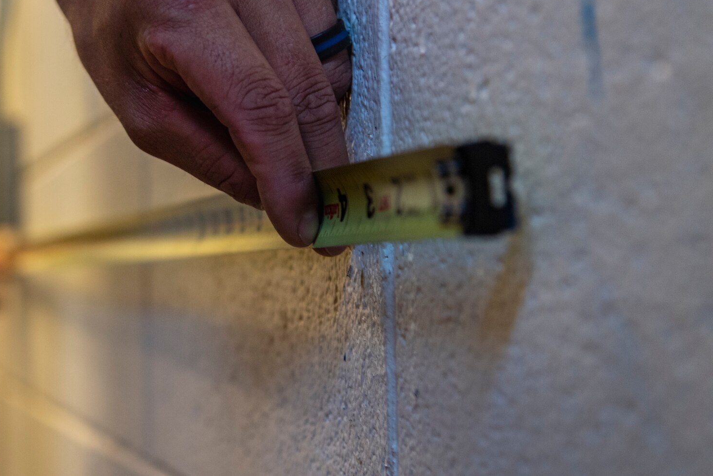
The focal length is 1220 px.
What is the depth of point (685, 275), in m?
0.887
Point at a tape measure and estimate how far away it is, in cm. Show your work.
Pixel: (341, 207)
Opposite edges: (20, 257), (511, 176)
Apparent size = √((511 - 20)² + (257 - 176)²) = 498 px
True size ≈ 45.0 cm
Depth = focal length × true size / apparent size = 1220 × 45.0 / 498 = 110.2 cm
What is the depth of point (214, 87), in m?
1.150
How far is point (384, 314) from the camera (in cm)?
120.5
